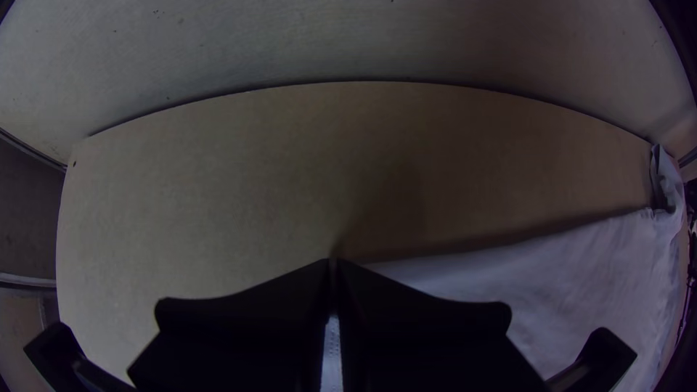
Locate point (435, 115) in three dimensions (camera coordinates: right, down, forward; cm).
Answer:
(6.2, -5.1, 13.8)

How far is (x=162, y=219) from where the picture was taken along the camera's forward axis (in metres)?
0.131

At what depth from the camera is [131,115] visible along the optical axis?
17.6cm

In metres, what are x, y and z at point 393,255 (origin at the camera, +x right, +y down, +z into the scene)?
(0.030, 0.028, 0.121)

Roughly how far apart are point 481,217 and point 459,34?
0.114m

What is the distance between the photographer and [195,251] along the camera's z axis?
126 mm

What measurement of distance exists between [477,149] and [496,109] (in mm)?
42

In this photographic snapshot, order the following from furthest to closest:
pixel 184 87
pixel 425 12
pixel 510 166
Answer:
1. pixel 184 87
2. pixel 510 166
3. pixel 425 12

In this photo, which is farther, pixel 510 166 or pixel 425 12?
pixel 510 166

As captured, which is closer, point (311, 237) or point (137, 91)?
point (311, 237)

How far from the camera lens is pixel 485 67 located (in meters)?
0.140

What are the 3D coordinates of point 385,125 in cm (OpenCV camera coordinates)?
(3.0, -4.2, 13.7)

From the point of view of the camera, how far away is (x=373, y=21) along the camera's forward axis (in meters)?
0.117

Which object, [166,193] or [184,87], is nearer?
[166,193]

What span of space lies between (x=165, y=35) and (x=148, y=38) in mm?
14

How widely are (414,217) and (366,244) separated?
0.029 metres

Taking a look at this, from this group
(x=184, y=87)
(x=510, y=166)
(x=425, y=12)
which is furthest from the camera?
(x=184, y=87)

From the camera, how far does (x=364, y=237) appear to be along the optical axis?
124mm

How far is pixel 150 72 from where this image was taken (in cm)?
13.3

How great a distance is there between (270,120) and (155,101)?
126 millimetres

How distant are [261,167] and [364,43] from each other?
0.328ft

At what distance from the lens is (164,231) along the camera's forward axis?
0.129 m

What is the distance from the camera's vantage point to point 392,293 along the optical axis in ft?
0.198
